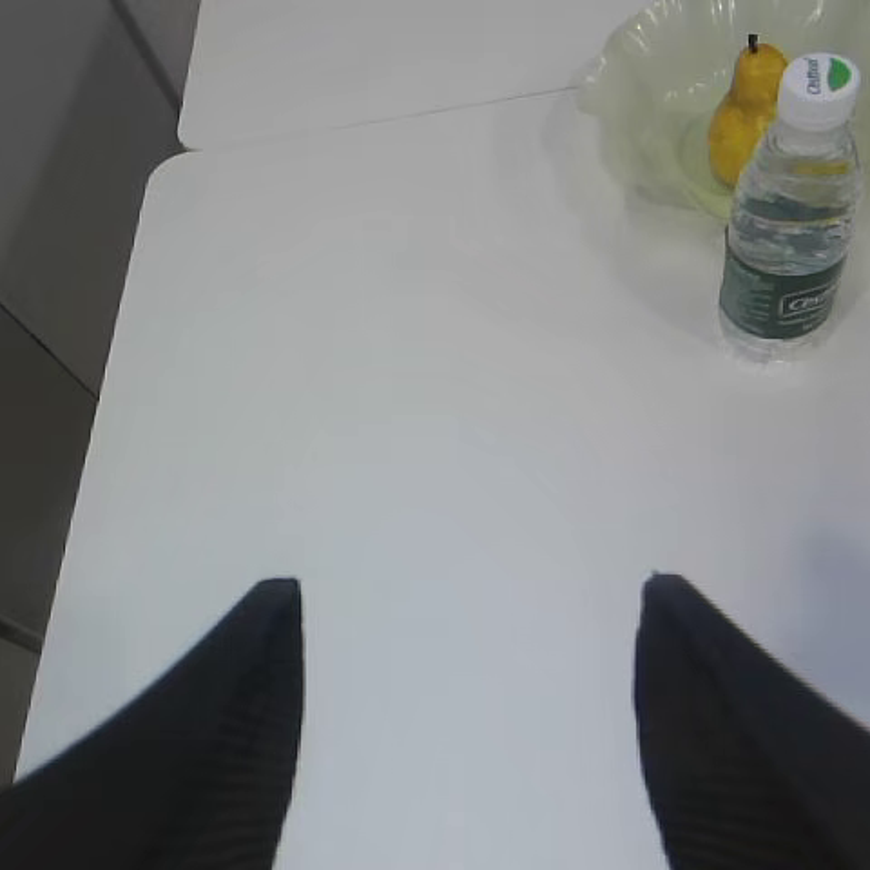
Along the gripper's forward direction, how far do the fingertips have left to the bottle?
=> 32.0 cm.
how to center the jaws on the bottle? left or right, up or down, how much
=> Right: 15.5 cm / up: 1.7 cm.
